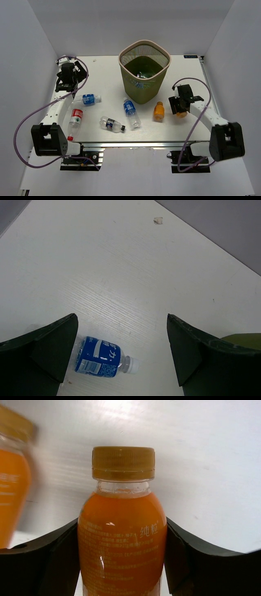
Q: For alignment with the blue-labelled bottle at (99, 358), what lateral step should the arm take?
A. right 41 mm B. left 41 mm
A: B. left 41 mm
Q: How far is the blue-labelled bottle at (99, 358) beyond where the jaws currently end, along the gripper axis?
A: 11 mm
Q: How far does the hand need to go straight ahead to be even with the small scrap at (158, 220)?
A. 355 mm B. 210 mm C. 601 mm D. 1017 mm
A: A. 355 mm
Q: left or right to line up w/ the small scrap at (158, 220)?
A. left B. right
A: B. right
